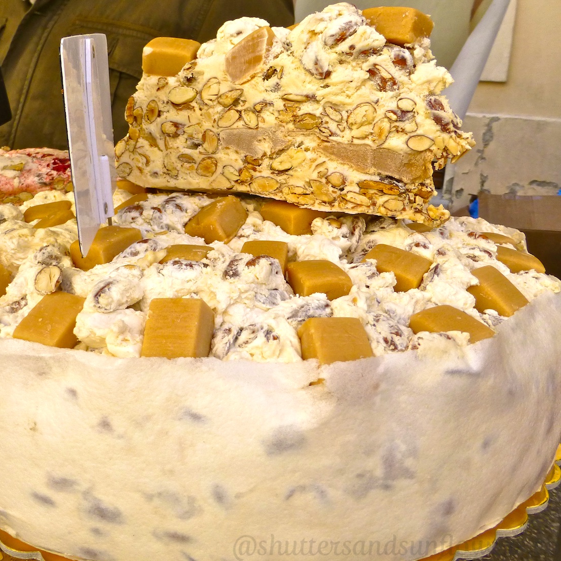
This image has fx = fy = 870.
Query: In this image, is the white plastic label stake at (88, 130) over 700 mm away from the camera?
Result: no
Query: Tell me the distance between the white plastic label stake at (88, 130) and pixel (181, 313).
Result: Looks like 86 mm.
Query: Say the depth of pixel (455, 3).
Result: Depth: 632 mm.
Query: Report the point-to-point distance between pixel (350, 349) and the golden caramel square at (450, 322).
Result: Approximately 50 mm.
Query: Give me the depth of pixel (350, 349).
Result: Its depth is about 325 mm.
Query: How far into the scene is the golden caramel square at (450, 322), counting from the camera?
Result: It's roughly 348 mm from the lens.
